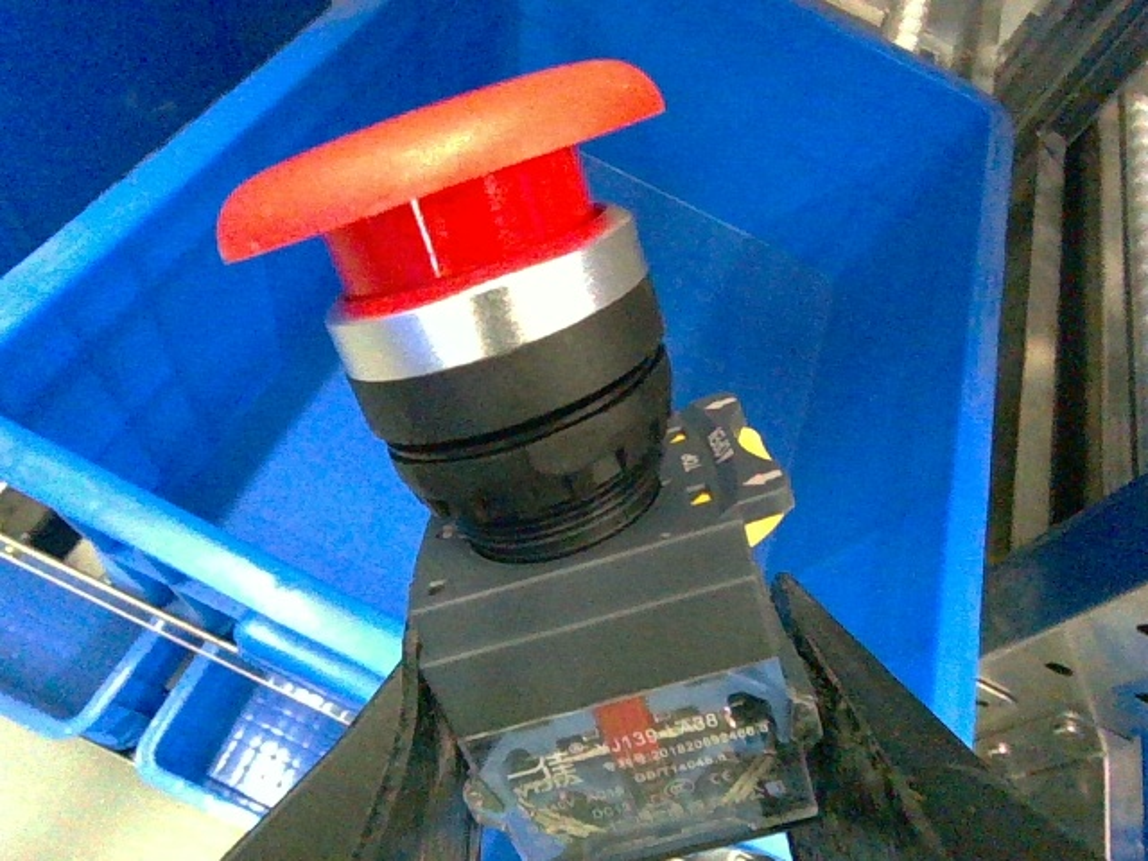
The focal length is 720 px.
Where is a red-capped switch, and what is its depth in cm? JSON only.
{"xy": [495, 321], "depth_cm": 6.4}
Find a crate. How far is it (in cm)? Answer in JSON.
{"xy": [815, 189], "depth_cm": 52.1}
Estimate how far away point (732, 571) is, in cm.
7.2
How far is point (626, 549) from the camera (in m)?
0.07
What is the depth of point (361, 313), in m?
0.07
